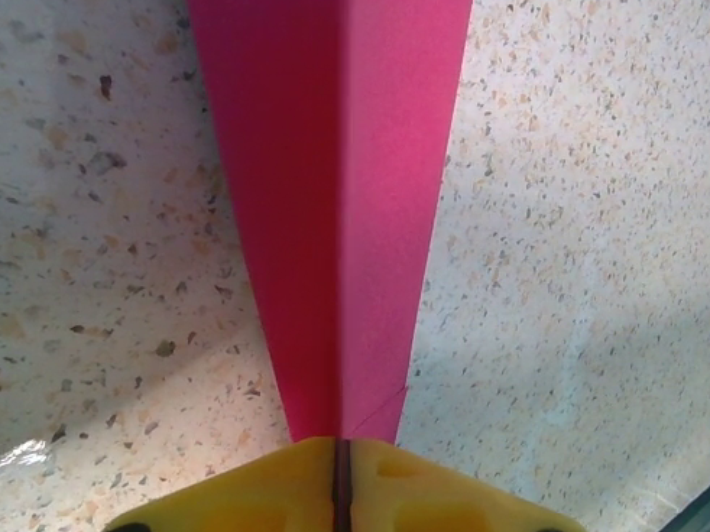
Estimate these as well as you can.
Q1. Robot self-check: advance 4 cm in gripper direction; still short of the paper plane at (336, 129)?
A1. no

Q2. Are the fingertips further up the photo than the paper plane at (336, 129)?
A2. no

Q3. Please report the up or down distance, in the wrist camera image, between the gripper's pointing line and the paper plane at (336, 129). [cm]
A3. up by 5.1 cm

